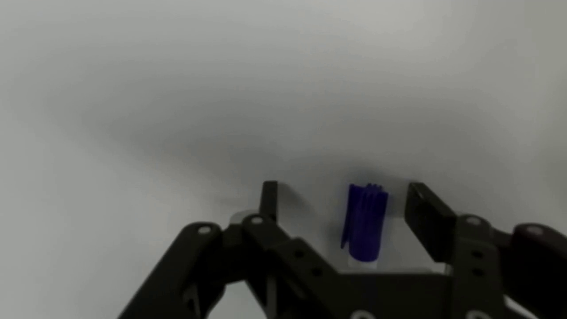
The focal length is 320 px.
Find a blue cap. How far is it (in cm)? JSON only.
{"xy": [366, 197], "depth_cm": 15.4}
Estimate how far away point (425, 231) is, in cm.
14.5
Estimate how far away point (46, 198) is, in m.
0.186
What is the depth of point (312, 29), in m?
0.142
